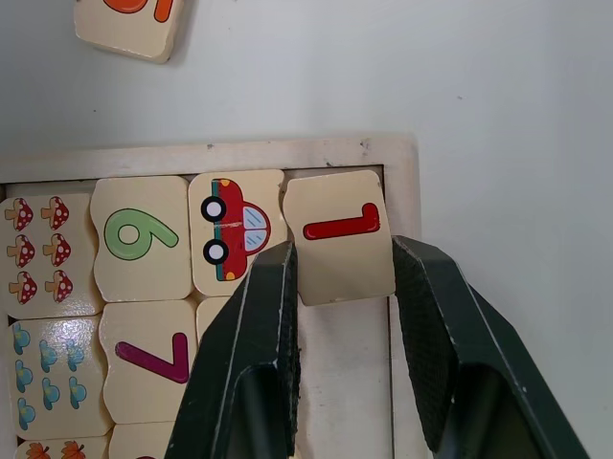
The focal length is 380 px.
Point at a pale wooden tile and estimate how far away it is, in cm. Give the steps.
Location: (139, 212)
Edges: (138, 178), (144, 300)
Size in the image = √((144 − 138)² + (300 − 178)²) = 122 px
Real size ≈ 3.6 cm
Distance = focal length × real size / size in the image = 380 × 3.6 / 122 = 11.2 cm
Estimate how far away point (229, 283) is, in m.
0.110
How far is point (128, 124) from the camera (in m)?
0.113
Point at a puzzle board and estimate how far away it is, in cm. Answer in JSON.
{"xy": [346, 362], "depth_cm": 11.4}
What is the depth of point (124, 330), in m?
0.110
